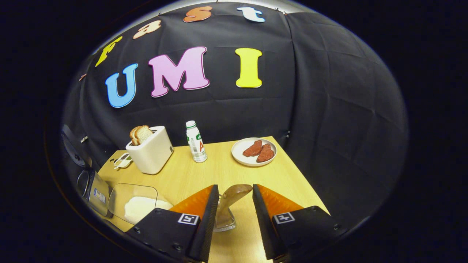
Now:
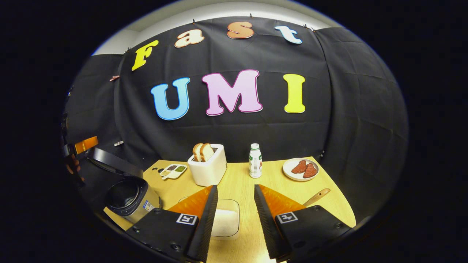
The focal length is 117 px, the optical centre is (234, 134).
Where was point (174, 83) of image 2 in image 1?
[124, 71]
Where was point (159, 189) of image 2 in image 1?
[110, 178]
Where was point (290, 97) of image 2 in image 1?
[243, 71]
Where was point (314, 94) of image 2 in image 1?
[274, 68]
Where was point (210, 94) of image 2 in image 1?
[155, 75]
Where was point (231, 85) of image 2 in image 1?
[175, 64]
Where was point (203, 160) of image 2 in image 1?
[138, 144]
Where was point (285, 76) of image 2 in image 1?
[237, 50]
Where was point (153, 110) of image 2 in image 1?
[107, 100]
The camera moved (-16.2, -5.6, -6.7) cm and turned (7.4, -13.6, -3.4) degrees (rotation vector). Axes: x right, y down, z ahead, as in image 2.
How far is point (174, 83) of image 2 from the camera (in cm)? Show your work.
In image 1: (124, 71)
Lens distortion: too large to triangulate
Depth by eye ≈ 65.6 cm
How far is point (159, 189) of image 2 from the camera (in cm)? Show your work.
In image 1: (110, 178)
Lens distortion: too large to triangulate
Depth by eye ≈ 47.9 cm
